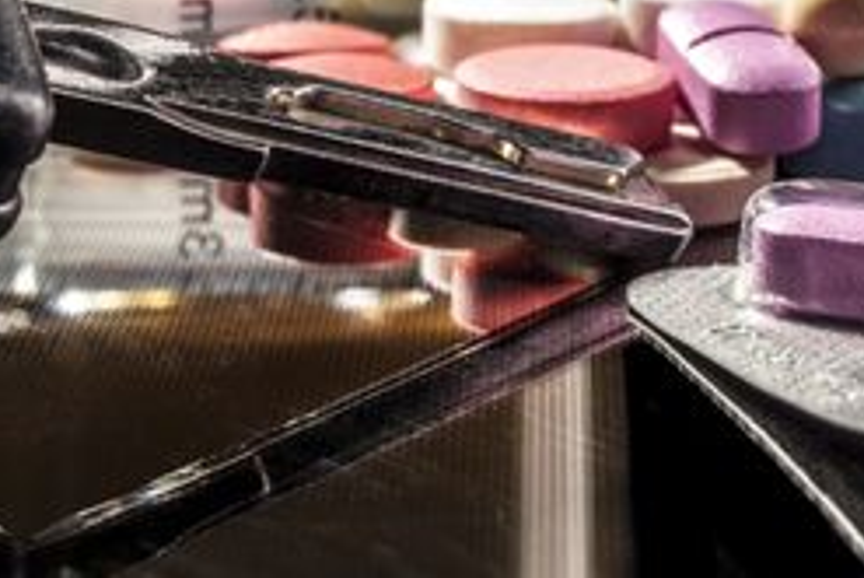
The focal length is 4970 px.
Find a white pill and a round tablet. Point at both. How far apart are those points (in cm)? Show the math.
White pill: at (512, 19), depth: about 26.1 cm
Round tablet: at (571, 89), depth: about 24.7 cm
Difference across the image: about 0.4 cm
Depth difference = 26.1 - 24.7 = 1.4 cm
Straight-line distance = sqrt(difference across the image^2 + depth difference^2) = sqrt(0.4^2 + 1.4^2) = 1.5 cm
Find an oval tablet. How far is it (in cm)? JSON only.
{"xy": [862, 243], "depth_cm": 21.9}
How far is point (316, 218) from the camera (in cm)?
24.2
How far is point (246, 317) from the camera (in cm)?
23.3
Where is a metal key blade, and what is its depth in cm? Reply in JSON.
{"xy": [344, 138], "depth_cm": 22.7}
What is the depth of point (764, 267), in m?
0.22
